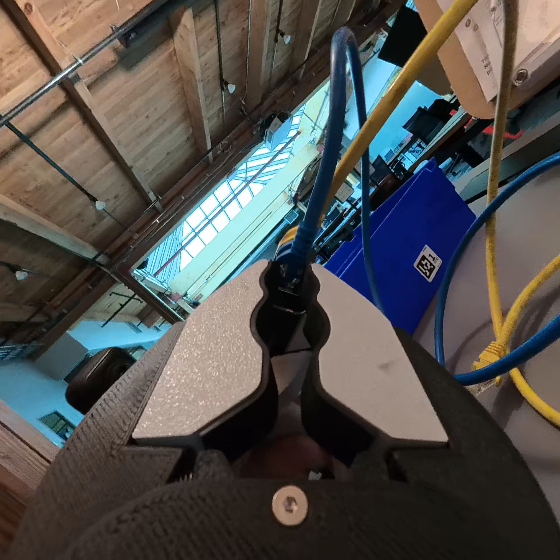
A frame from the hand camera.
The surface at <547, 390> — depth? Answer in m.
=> 0.16
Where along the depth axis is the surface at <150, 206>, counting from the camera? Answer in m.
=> 4.92
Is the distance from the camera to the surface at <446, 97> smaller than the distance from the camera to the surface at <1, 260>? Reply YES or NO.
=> NO
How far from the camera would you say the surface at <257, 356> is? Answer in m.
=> 0.08
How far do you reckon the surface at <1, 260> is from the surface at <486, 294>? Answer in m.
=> 4.86
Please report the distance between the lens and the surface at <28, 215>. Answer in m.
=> 3.26
